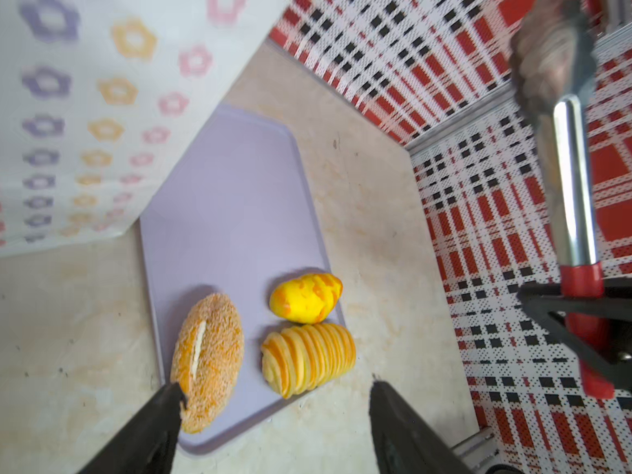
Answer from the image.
Gripper needs to go left or right to reach the yellow loaf located at x=303, y=299? Answer in JSON.
=> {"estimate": "right"}
how much further forward from fingertips to the yellow loaf located at x=303, y=299
I need it in cm. Answer in JSON.
=> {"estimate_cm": 21}
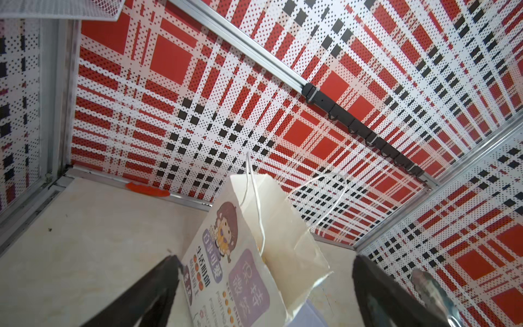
Gripper needs to go left or right to reach the paper bag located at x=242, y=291? Answer in JSON.
=> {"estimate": "left"}
how much further forward from fingertips to the paper bag
I need it in cm. Answer in JSON.
=> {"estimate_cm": 10}
